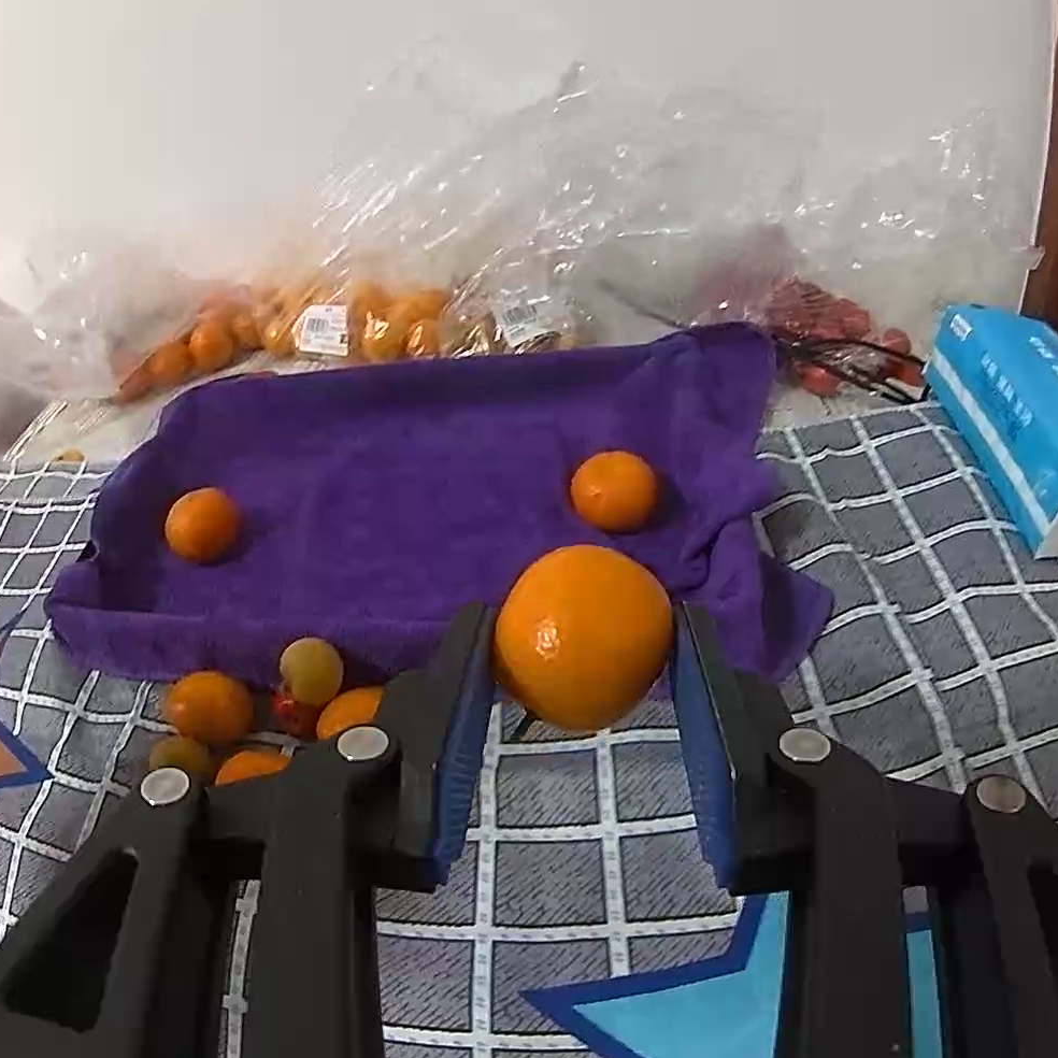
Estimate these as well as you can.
**Question:** left or right: which way should the oval fruit located at 203,524 move to be centred horizontally in the shot?
**Answer:** right

**Question:** Direction check: does moving the oval fruit located at 203,524 to the small orange located at 615,489 mean going left or right in the image?
**Answer:** right

**Question:** Fingers open to 0.8 inches. Is the small orange located at 615,489 too wide for them?
**Answer:** Yes.

